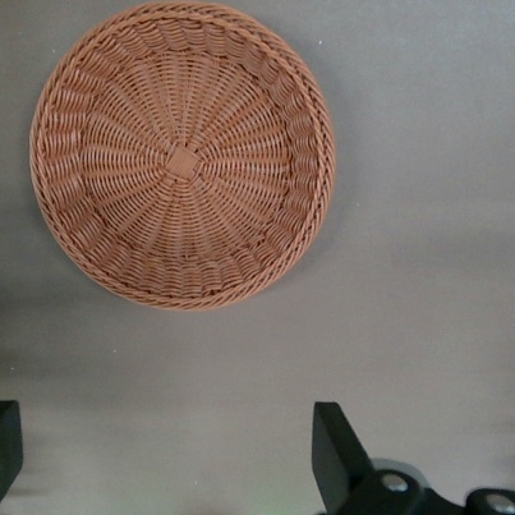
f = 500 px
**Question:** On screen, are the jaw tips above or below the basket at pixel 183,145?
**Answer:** Below.

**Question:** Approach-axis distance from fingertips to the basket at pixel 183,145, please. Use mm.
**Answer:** 365 mm.

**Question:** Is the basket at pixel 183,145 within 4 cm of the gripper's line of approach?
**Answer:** No.

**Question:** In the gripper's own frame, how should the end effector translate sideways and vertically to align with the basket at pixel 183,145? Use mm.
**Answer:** Left: 11 mm / up: 101 mm.

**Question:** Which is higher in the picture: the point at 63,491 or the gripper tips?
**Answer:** The gripper tips.

